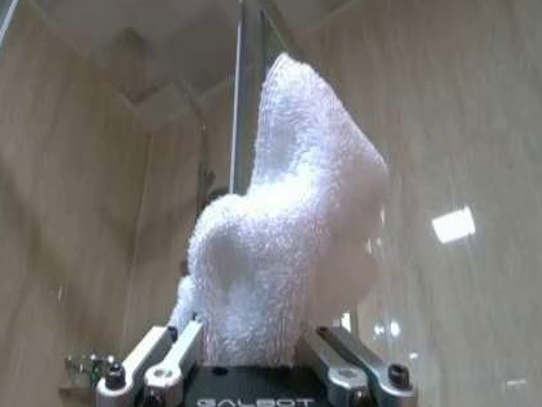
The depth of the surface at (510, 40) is 1.15 metres.
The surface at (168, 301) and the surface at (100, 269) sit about 0.28 metres from each other.
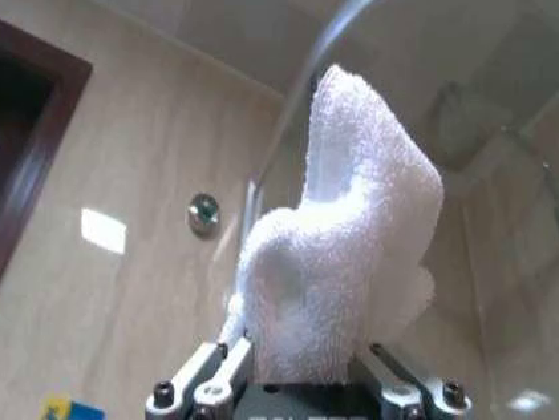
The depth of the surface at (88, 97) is 1.22 metres.
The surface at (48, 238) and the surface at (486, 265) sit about 1.35 metres from each other.
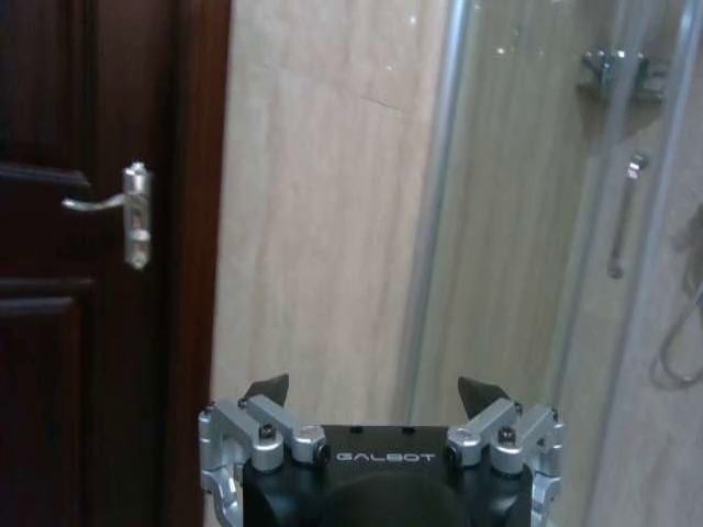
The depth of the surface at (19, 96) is 0.56 metres.
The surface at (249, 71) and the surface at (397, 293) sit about 0.52 metres from each other.
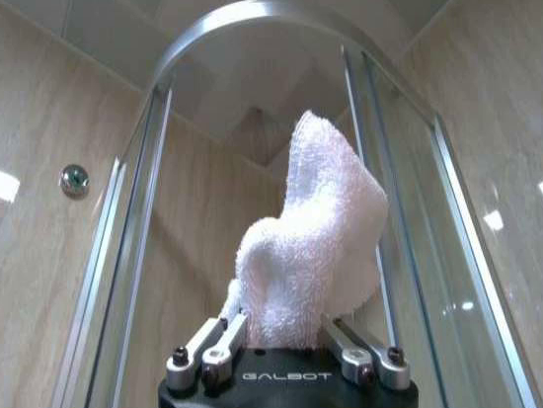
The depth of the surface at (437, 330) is 0.62 metres.
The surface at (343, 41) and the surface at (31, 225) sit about 1.06 metres from each other.
